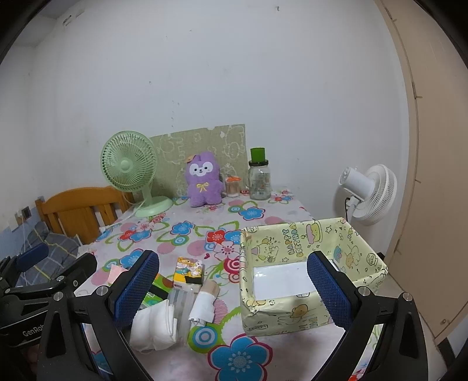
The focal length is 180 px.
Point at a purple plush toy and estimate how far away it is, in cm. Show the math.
Pixel: (202, 172)
Edge pixels: (187, 181), (219, 177)
Apparent size = √((219 - 187)² + (181 - 177)²) = 32 px
Physical size ≈ 12.4 cm
Depth = focal length · physical size / apparent size = 180 · 12.4 / 32 = 69.8 cm
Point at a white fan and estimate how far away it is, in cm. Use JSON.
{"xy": [373, 189], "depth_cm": 59.6}
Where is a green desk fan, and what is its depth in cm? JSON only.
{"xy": [129, 160], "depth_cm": 50.8}
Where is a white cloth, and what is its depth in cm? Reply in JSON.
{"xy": [155, 324], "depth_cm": 18.5}
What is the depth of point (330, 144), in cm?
72.9
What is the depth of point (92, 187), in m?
0.735
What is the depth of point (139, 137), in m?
0.505
